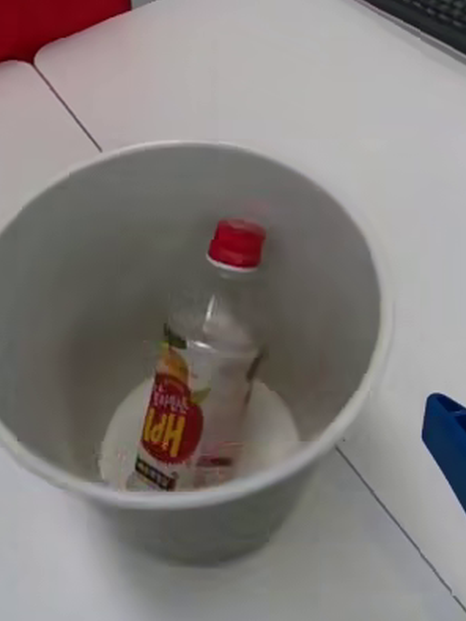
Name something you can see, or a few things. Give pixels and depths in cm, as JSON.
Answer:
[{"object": "keyboard", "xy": [460, 10], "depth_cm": 77.4}, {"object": "bottle", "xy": [203, 380], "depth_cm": 36.9}, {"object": "gray bin", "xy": [52, 287], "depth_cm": 37.2}]

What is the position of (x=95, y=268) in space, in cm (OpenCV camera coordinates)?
(-8.9, -2.7, 39.6)

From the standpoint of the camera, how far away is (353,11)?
814 mm

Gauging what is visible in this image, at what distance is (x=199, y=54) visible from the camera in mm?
771

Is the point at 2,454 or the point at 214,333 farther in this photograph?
the point at 2,454

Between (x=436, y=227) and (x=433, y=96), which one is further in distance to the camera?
(x=433, y=96)

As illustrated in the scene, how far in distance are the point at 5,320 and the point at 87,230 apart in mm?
78

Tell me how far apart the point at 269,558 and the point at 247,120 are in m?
0.46

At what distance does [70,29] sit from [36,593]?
684 millimetres

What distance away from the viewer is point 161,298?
0.45 meters

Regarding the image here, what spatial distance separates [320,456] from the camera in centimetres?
25.6

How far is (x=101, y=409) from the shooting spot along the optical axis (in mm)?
473

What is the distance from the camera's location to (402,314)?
1.816 feet

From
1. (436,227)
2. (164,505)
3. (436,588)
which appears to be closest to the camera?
(164,505)

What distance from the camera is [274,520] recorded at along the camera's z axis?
15.24 inches

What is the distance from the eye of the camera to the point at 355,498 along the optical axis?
471 millimetres

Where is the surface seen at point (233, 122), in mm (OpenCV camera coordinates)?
(1, -217, 698)

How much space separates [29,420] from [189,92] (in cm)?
51.0
